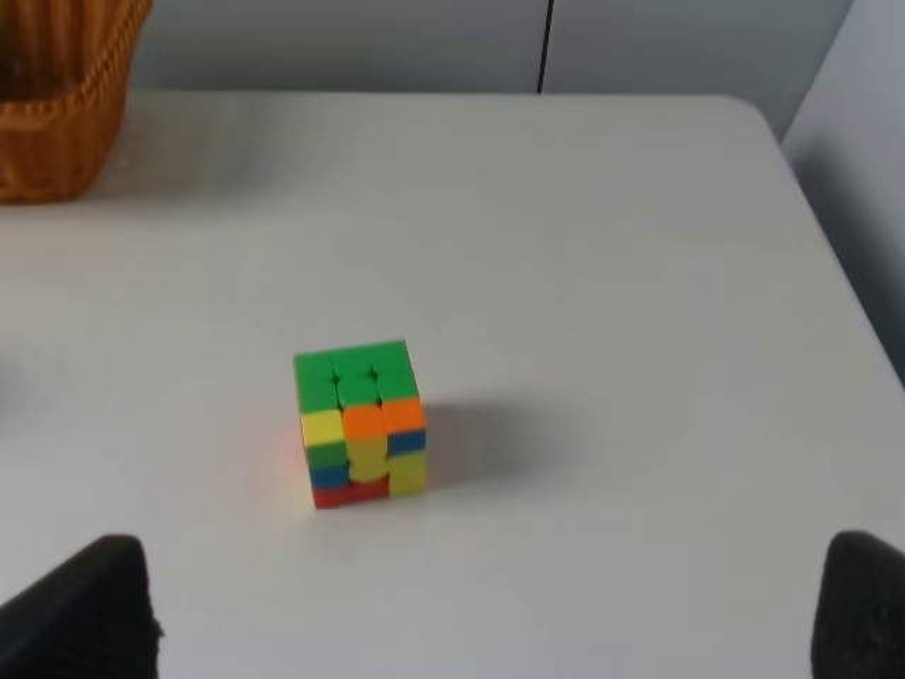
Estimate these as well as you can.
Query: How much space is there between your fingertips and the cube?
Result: roughly 26.7 cm
